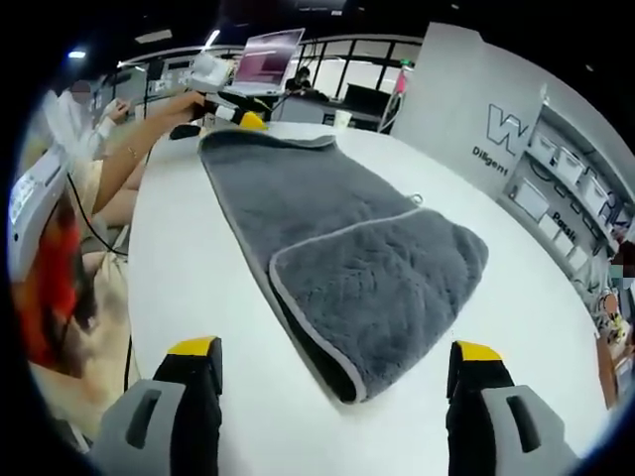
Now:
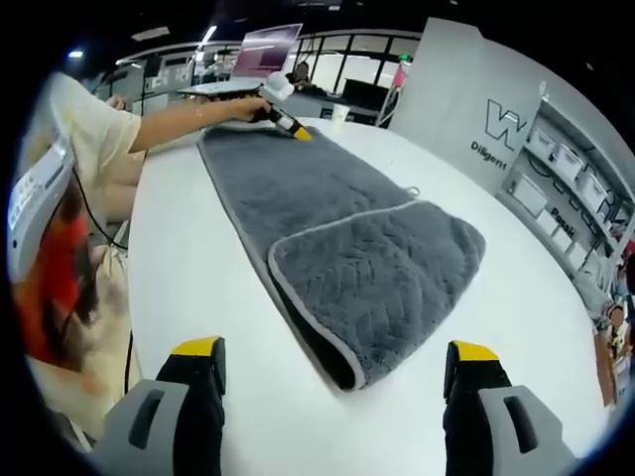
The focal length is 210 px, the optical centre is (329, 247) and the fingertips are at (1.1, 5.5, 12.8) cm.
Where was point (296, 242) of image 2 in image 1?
[297, 252]
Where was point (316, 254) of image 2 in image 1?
[317, 265]
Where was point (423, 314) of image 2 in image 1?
[425, 326]
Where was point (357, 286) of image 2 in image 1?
[359, 297]
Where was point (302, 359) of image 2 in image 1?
[302, 370]
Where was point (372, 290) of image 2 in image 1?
[374, 301]
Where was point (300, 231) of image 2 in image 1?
[301, 241]
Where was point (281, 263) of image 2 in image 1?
[282, 274]
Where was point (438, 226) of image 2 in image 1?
[440, 235]
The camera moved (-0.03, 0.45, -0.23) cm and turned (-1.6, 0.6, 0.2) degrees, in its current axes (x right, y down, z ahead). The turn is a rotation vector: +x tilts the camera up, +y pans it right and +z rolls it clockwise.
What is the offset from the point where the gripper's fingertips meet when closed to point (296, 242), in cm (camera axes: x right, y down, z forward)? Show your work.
In image 1: (297, 252)
Lens distortion: small
Without the rotation = (297, 252) rotated by (1.6, -0.6, -0.2) degrees = (295, 246)
Shift in y = 246 - 242 = 4 px, too small to triangulate
Depth by eye ~ 20.4 cm
Right of the camera = (x - centre x) * depth / focal length = (296 - 329) * 20.4 / 210 = -3.2 cm
Down from the camera = (y - centre y) * depth / focal length = (242 - 247) * 20.4 / 210 = -0.5 cm
From the fingertips = (right, down, depth) - fingertips = (-3.2, -0.5, 20.4) - (1.1, 5.5, 12.8) = (-4.3, -6.0, 7.6) cm
Is that point where the fingertips would close? no
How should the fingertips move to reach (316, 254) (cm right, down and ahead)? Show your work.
In image 1: (317, 265)
Lens distortion: small
Without the rotation = (317, 265) rotated by (1.6, -0.6, -0.2) degrees = (315, 259)
Shift in y = 259 - 254 = 5 px, too small to triangulate
Depth by eye ~ 20.0 cm
Right of the camera = (x - centre x) * depth / focal length = (316 - 329) * 20.0 / 210 = -1.2 cm
Down from the camera = (y - centre y) * depth / focal length = (254 - 247) * 20.0 / 210 = 0.7 cm
From the fingertips = (right, down, depth) - fingertips = (-1.2, 0.7, 20.0) - (1.1, 5.5, 12.8) = (-2.3, -4.8, 7.2) cm
Is that point where the fingertips would close? no
